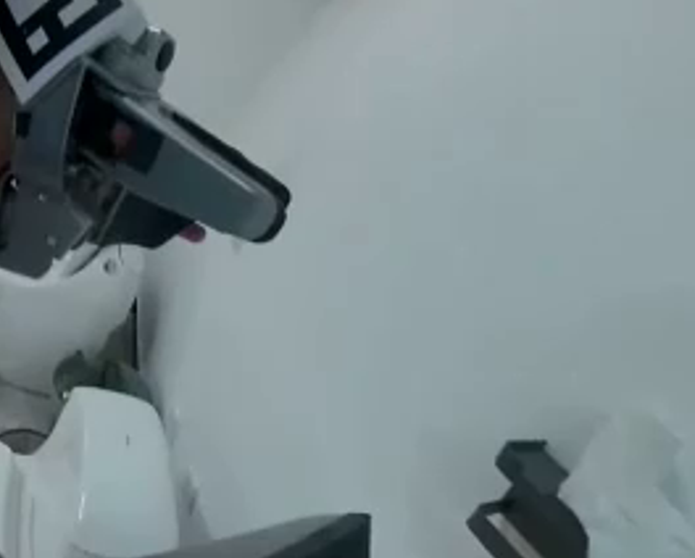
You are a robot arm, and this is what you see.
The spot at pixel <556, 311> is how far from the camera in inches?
Approx. 15.2 in
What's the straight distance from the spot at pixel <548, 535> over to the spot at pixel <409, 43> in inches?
Approx. 41.8 in
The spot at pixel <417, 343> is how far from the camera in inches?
Approx. 21.2 in
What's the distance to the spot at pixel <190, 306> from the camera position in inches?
Approx. 55.4 in
